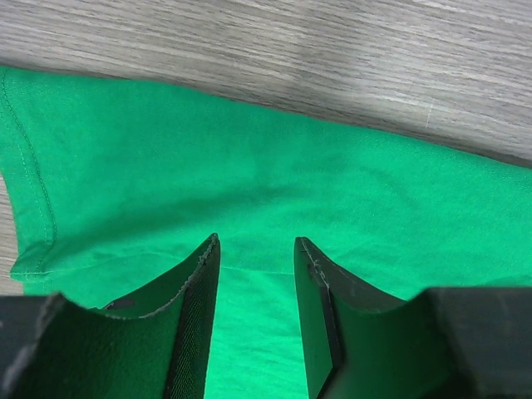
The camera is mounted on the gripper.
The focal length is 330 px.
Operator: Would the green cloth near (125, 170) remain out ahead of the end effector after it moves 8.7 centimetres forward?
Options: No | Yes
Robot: No
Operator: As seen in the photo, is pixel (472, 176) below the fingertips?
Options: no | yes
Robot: no
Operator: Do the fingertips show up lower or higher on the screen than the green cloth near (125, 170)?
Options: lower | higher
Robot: lower
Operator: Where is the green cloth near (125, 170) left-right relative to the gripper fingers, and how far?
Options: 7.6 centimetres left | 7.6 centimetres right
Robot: 7.6 centimetres left
